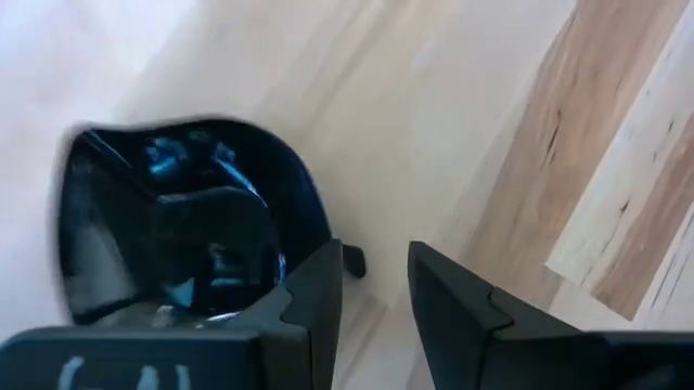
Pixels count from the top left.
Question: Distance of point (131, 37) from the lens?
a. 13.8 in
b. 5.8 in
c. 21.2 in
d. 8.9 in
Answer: b

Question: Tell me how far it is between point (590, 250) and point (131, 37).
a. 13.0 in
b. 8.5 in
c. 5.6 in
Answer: b

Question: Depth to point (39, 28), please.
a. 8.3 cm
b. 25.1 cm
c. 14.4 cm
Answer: c

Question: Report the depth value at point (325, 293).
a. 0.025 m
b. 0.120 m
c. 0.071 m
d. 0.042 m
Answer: c

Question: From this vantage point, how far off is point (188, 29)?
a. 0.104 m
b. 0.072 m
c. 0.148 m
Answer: c

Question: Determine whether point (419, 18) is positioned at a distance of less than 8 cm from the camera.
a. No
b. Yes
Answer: a

